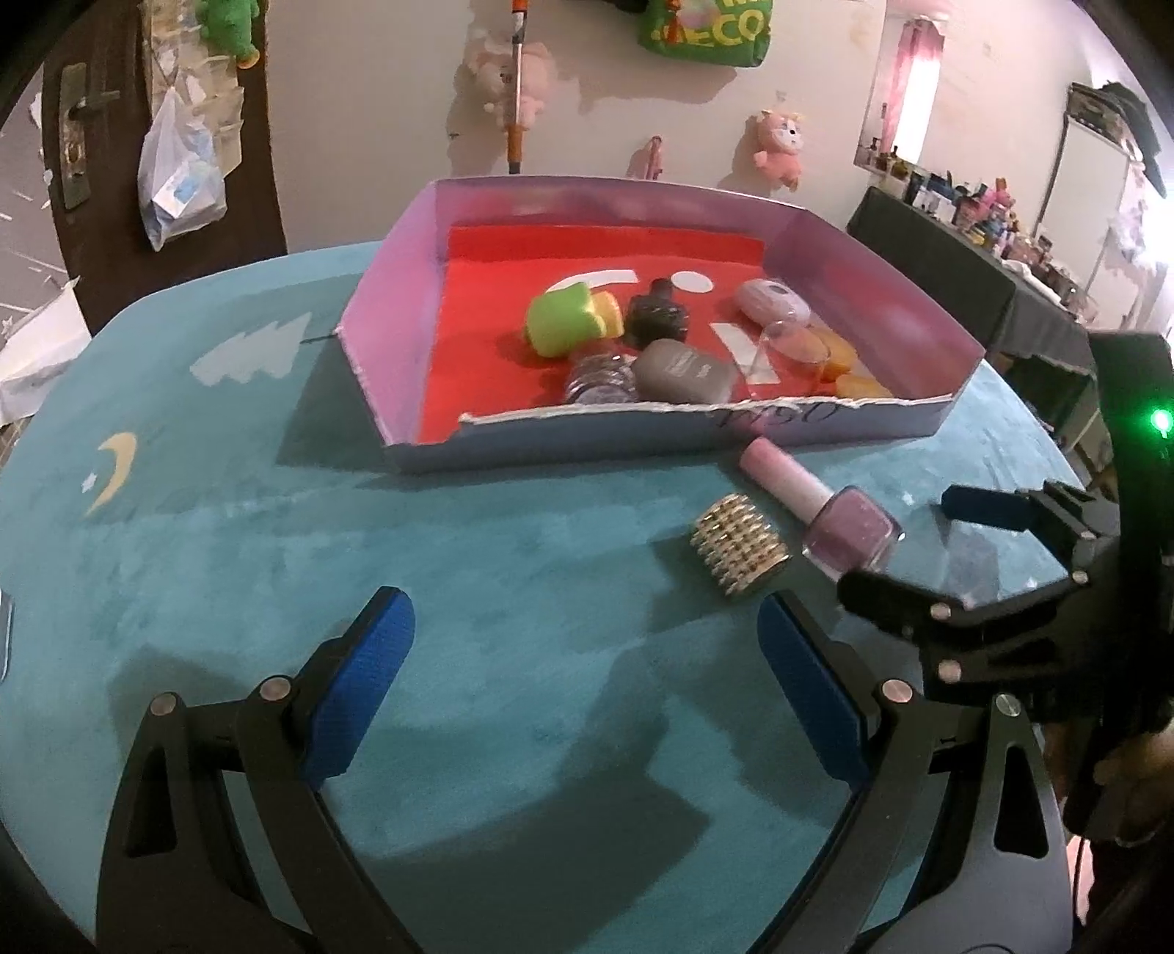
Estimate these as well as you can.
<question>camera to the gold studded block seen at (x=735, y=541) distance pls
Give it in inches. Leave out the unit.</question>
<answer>5.6</answer>
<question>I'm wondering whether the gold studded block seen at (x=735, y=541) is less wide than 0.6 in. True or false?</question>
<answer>false</answer>
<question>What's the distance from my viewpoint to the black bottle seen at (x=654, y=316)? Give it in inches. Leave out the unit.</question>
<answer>9.2</answer>
